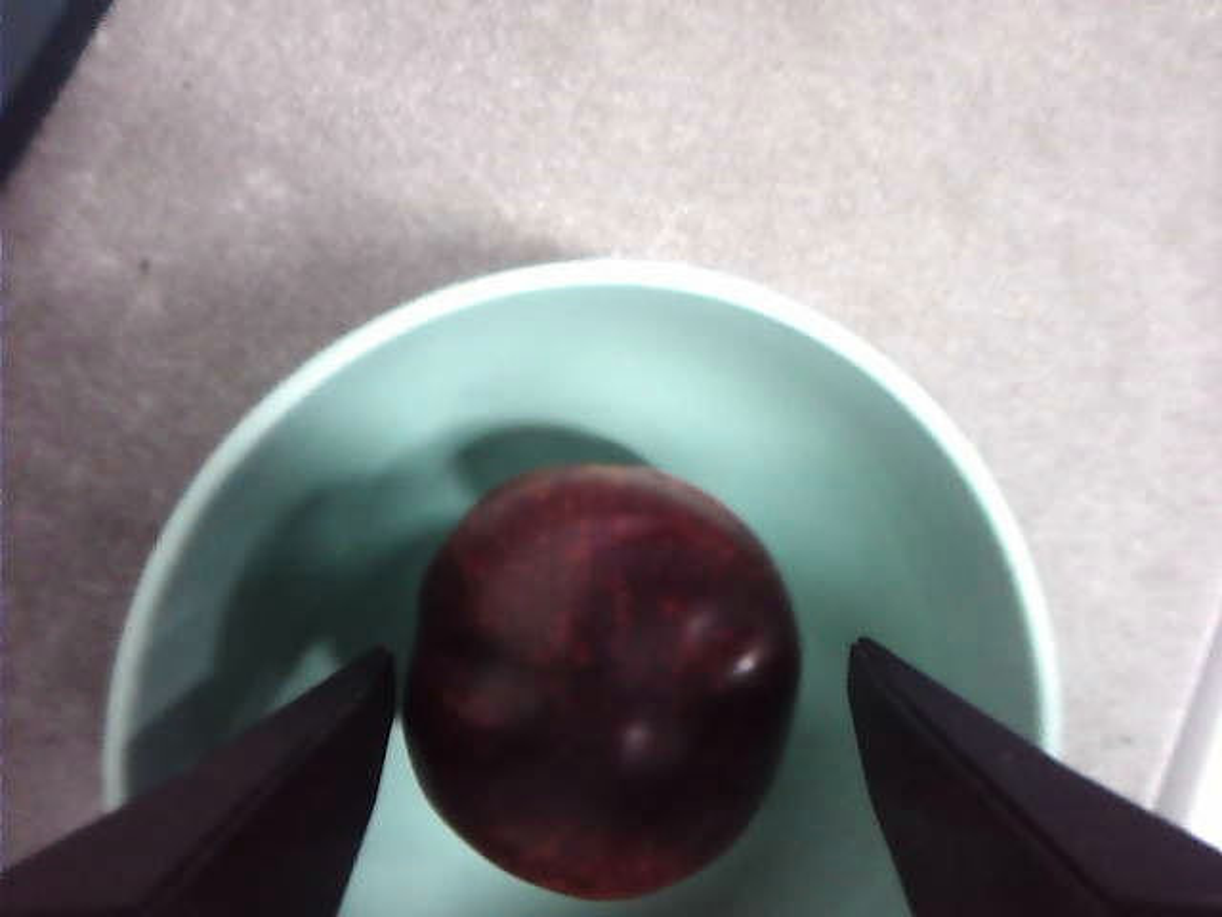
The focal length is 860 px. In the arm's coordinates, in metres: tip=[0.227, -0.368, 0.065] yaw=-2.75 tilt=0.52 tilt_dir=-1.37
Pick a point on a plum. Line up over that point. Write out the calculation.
Plum: pixel (602, 709)
Going straight down, the gripper lands at: (632, 668)
Gap right in the picture ≈ -0.006 m
Gap up in the picture ≈ -0.003 m
Picture right, in the arm's axes = (cos(yaw), sin(yaw)) = (cos(-2.75), sin(-2.75)) = (-0.924, -0.382)
Picture up, in the arm's axes = (-sin(yaw), cos(yaw)) = (0.382, -0.924)
Move = gap right · picture right + gap up · picture up = -0.006 · (-0.924, -0.382) + (-0.003) · (0.382, -0.924) = (0.004, 0.005) m
New position = tip + move = (0.227, -0.368) + (0.004, 0.005) = (0.231, -0.363) m
Length of the move = √(0.004² + 0.005²) = 0.006 m
Already lined up (within 0.02 m)? 0.006 < 0.02, so yes
